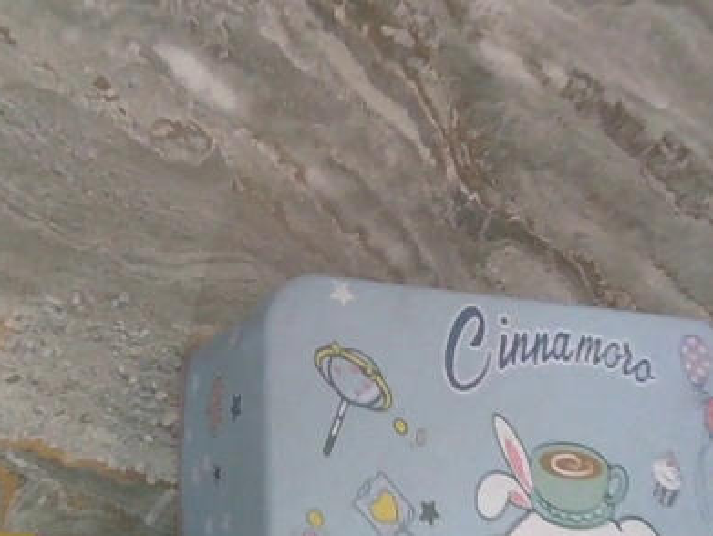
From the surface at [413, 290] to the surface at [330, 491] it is 0.054 m.
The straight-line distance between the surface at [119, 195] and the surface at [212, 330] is 0.052 m.
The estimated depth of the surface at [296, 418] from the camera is 0.158 m.
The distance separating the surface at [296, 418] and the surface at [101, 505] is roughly 0.082 m.
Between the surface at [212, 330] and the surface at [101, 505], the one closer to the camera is the surface at [101, 505].
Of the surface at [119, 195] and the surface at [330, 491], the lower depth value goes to the surface at [330, 491].
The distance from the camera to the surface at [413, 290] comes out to 0.183 m.
